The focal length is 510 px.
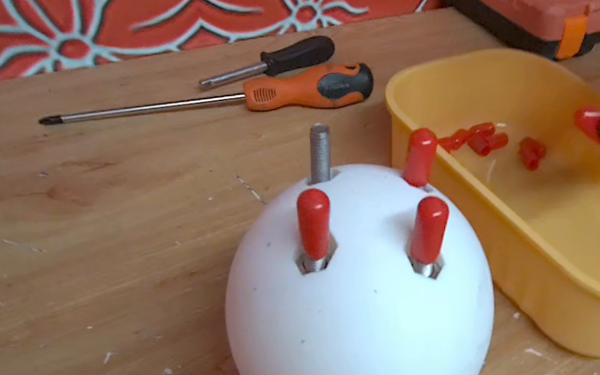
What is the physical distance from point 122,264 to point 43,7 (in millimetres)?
276

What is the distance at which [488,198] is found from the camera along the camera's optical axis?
0.918ft

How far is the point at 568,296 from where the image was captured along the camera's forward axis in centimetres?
24.6

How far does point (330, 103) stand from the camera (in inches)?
18.17

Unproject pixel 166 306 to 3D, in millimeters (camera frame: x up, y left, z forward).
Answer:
(-66, 73, 312)

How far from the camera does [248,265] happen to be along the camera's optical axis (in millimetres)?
201

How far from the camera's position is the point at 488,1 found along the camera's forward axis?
587 mm

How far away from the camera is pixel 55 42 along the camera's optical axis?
1.741 feet

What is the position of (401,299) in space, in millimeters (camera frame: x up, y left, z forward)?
(-37, -36, 173)

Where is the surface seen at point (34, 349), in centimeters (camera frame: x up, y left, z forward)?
(-8.1, 13.4, 29.5)

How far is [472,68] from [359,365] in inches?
12.18

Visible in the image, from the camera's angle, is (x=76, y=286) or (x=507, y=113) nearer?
(x=76, y=286)

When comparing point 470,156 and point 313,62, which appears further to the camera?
point 313,62

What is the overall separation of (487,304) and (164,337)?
0.600 ft

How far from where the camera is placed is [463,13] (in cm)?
63.4

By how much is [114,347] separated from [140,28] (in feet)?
1.128

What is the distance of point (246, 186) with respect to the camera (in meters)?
0.394

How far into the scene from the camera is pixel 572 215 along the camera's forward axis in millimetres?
358

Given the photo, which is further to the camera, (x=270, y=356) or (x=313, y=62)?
(x=313, y=62)

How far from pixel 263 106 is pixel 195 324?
8.20 inches

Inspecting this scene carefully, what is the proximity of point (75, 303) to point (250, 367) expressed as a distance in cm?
16.0

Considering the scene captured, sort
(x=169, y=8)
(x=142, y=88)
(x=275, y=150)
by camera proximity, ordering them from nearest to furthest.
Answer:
(x=275, y=150) < (x=142, y=88) < (x=169, y=8)

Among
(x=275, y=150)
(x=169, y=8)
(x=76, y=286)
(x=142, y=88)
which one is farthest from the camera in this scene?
(x=169, y=8)
